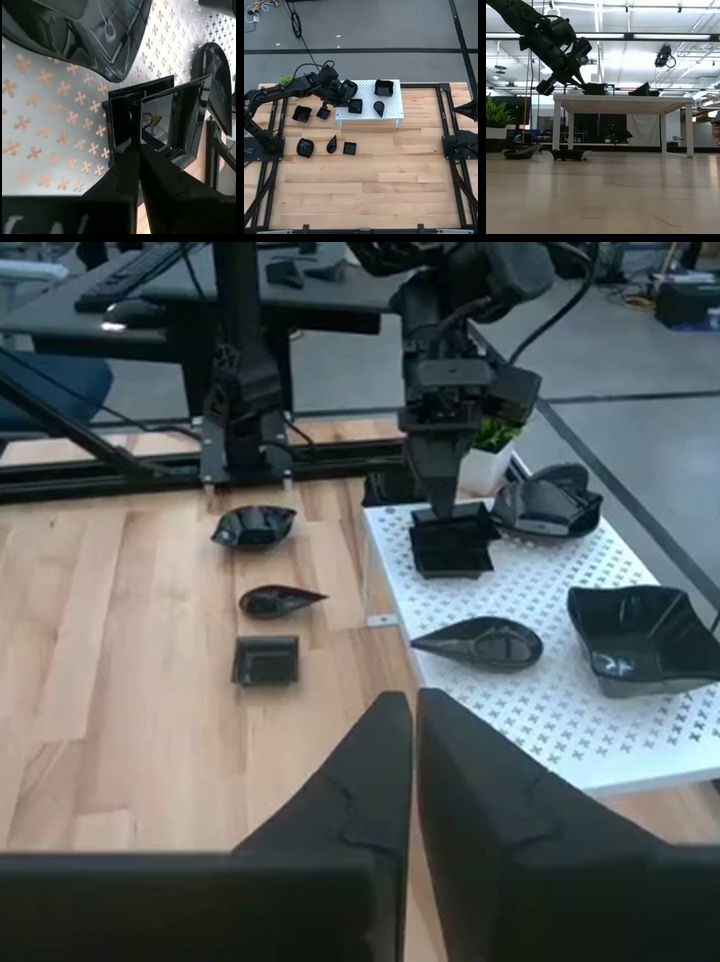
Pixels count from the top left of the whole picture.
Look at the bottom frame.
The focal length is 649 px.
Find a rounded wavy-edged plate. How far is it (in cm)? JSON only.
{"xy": [542, 497], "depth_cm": 57.1}
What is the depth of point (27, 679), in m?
0.619
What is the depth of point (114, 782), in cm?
53.6
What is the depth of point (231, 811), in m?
0.518
